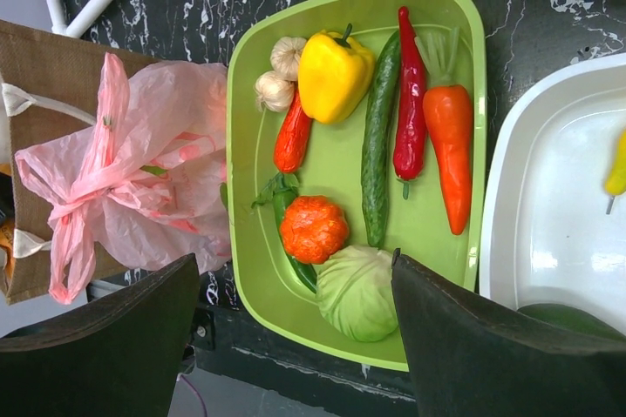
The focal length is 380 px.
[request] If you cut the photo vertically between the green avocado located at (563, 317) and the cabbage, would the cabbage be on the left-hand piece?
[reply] yes
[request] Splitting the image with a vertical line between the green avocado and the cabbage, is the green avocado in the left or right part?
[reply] right
